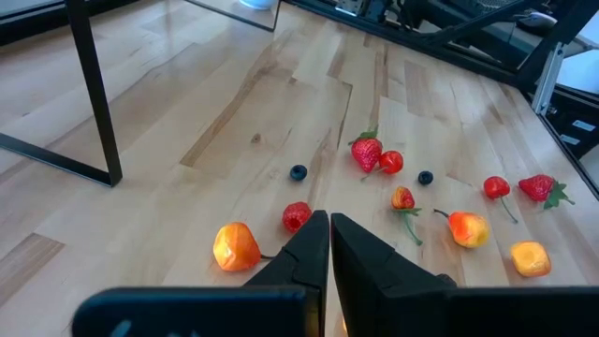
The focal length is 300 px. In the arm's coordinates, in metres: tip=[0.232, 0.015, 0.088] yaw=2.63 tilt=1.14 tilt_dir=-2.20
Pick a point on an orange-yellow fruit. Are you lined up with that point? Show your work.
Orange-yellow fruit: pixel (531, 260)
Going straight down, the gripper lands at: (270, 331)
Error right in the picture ≈ 0.226 m
Error up in the picture ≈ 0.069 m
Picture right, in the arm's axes = (cos(yaw), sin(yaw)) = (cos(2.63), sin(2.63)) = (-0.872, 0.490)
Picture up, in the arm's axes = (-sin(yaw), cos(yaw)) = (-0.490, -0.872)
Move = error right * picture right + error up * picture up = 0.226 * (-0.872, 0.490) + 0.069 * (-0.490, -0.872) = (-0.231, 0.051) m
Goal = tip + move = (0.232, 0.015) + (-0.231, 0.051) = (0.001, 0.066) m
Distance to move = sqrt((-0.231)^2 + 0.051^2) = 0.237 m
Lined up (within 0.02 m)? 0.237 >= 0.02, so no
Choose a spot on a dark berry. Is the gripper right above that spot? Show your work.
Dark berry: pixel (298, 173)
Going straight down, the gripper lands at: (270, 331)
Error right in the picture ≈ 0.014 m
Error up in the picture ≈ 0.140 m
Picture right, in the arm's axes = (cos(yaw), sin(yaw)) = (cos(2.63), sin(2.63)) = (-0.872, 0.490)
Picture up, in the arm's axes = (-sin(yaw), cos(yaw)) = (-0.490, -0.872)
Move = error right * picture right + error up * picture up = 0.014 * (-0.872, 0.490) + 0.140 * (-0.490, -0.872) = (-0.081, -0.115) m
Goal = tip + move = (0.232, 0.015) + (-0.081, -0.115) = (0.151, -0.100) m
Distance to move = sqrt((-0.081)^2 + (-0.115)^2) = 0.141 m
Lined up (within 0.02 m)? 0.141 >= 0.02, so no
